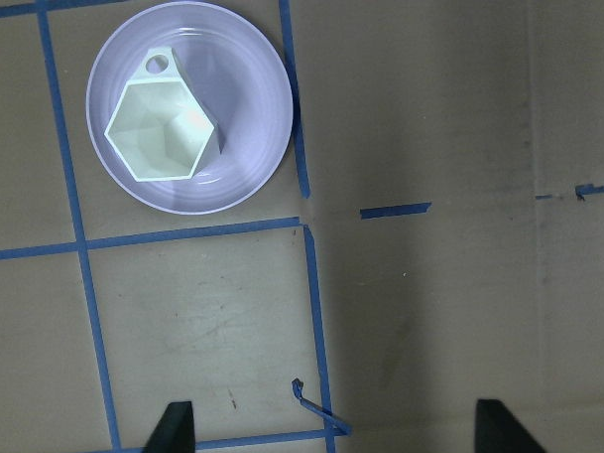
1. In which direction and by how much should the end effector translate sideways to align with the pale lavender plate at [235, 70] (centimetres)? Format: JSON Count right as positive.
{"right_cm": -7.7}
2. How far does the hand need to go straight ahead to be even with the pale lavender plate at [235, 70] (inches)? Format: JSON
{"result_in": 12.3}
